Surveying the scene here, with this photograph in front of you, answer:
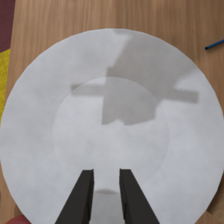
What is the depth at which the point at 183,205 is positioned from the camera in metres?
0.127

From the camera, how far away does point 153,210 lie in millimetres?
130

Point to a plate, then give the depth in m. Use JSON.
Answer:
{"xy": [110, 128], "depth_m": 0.154}

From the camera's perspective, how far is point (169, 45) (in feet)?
0.510

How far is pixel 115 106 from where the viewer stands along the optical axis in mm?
159

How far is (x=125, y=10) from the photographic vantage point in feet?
0.618

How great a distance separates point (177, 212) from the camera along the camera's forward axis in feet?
0.412

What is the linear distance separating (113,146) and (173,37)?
174 millimetres

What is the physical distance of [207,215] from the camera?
139 millimetres

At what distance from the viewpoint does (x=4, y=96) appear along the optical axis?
0.546 ft

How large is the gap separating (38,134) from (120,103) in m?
0.113

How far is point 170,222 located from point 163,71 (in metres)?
0.175

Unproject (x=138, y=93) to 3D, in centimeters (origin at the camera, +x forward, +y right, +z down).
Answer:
(16.2, 3.5, -2.4)

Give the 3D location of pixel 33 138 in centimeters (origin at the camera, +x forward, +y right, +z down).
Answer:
(14.6, -9.9, 3.4)

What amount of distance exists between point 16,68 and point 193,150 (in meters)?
0.259
